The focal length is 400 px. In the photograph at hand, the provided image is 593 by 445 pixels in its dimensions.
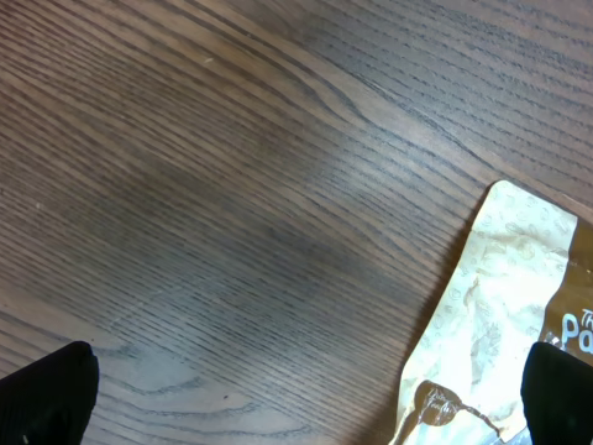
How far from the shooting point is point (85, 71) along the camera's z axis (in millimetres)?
176

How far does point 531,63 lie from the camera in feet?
0.572

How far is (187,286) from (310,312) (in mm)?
61

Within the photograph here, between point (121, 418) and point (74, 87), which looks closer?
point (74, 87)

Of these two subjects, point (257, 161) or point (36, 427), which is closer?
point (36, 427)

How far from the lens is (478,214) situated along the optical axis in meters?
0.184

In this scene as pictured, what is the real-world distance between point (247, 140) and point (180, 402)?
138 millimetres

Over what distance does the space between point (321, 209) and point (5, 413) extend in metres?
0.140

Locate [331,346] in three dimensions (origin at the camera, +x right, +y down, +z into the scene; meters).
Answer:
(0.018, 0.062, 0.201)

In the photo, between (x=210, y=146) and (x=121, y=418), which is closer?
(x=210, y=146)

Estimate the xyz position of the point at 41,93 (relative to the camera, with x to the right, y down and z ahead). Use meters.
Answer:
(-0.112, -0.057, 0.178)

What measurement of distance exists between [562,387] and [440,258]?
0.380 ft

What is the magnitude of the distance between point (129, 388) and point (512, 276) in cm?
19.6

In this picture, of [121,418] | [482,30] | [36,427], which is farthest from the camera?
[121,418]

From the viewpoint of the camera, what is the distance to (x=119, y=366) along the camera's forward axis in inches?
8.03

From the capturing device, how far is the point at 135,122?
7.09 inches

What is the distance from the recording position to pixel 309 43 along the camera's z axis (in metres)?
0.173

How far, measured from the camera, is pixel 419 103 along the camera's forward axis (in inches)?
7.00

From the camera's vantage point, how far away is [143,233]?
0.190m

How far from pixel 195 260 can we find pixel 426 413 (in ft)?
0.447

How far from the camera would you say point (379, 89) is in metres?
0.177

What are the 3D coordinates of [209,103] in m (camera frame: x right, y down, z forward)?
(-0.038, -0.053, 0.178)

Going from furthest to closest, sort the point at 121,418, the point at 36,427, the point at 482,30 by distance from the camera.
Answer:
the point at 121,418 → the point at 482,30 → the point at 36,427
